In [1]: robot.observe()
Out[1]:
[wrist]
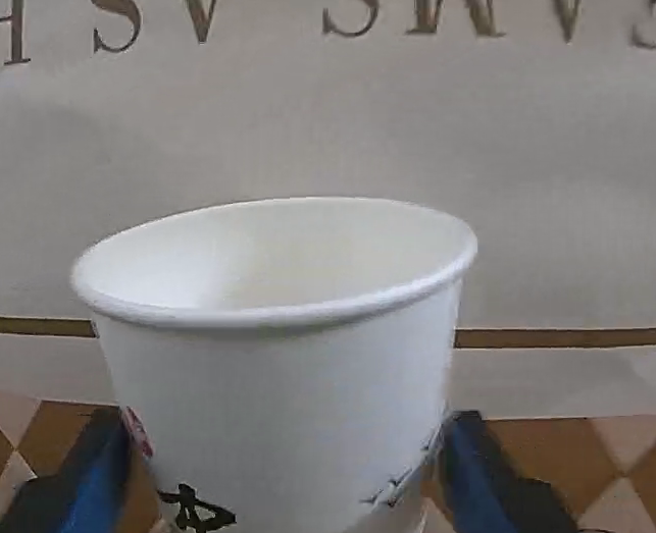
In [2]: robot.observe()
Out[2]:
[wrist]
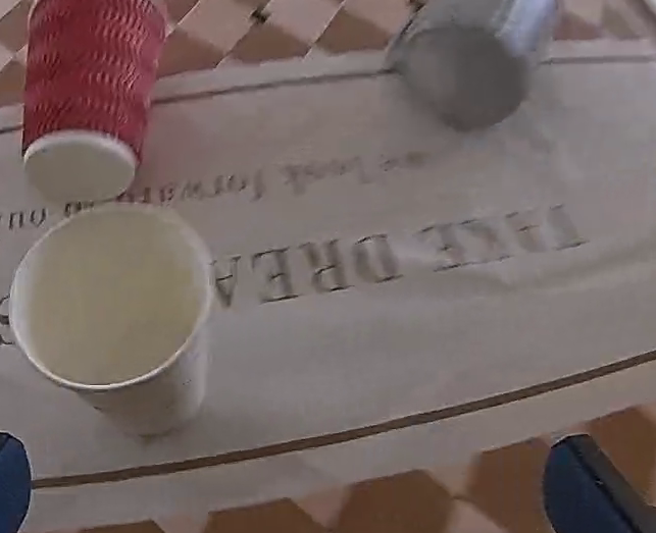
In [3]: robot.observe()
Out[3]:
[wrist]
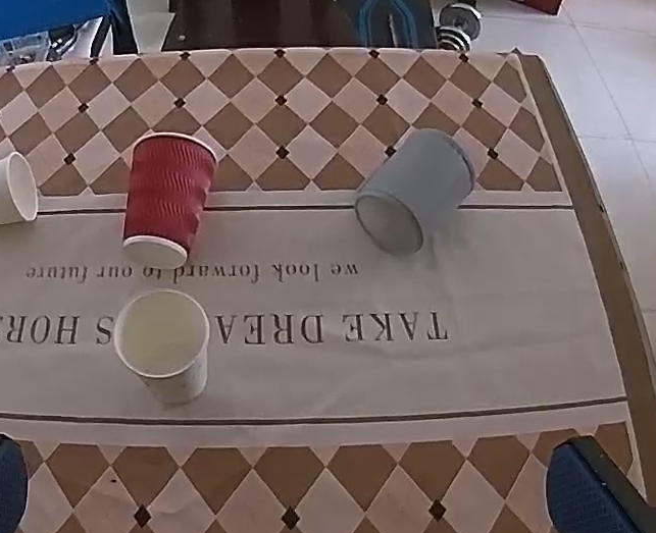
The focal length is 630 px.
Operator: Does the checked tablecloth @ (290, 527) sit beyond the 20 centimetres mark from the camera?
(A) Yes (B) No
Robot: (A)
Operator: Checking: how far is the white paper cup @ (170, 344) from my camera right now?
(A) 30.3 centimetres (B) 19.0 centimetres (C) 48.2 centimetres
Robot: (C)
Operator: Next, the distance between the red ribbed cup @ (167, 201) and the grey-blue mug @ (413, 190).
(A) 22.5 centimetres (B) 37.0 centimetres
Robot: (A)
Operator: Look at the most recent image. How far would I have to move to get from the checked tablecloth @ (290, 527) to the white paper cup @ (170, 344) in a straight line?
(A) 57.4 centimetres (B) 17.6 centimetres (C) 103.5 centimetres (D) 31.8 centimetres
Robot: (B)
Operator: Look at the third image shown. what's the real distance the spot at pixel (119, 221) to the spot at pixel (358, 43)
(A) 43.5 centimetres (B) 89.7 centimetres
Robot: (B)
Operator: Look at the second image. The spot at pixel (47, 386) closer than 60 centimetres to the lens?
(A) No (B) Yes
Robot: (B)
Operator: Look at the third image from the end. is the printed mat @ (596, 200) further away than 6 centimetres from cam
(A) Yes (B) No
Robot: (A)
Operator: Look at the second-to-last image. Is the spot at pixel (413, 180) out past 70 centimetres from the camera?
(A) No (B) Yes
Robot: (A)
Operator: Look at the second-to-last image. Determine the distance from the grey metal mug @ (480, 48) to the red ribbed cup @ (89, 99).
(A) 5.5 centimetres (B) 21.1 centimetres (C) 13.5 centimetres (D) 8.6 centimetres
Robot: (B)
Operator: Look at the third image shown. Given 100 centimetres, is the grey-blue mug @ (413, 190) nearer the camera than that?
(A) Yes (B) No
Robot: (A)
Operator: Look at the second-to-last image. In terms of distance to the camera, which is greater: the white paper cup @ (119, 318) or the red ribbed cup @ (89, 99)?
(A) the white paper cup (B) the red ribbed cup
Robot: (B)
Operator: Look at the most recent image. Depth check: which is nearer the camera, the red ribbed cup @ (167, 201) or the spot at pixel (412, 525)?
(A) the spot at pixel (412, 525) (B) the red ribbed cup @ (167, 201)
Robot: (A)
